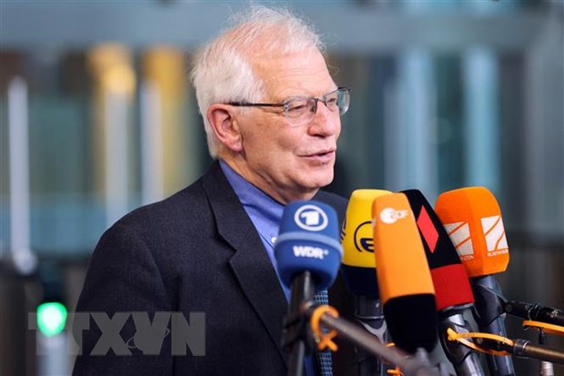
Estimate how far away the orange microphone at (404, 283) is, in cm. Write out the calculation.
Edges: (393, 192), (413, 354)
Real span across the view ≈ 16.2 cm
Apparent span = √((413 − 393)² + (354 − 192)²) = 163 px
Focal length ≈ 2630 px
Depth = focal length × real span ÷ apparent span = 2630 × 16.2 ÷ 163 = 261.4 cm
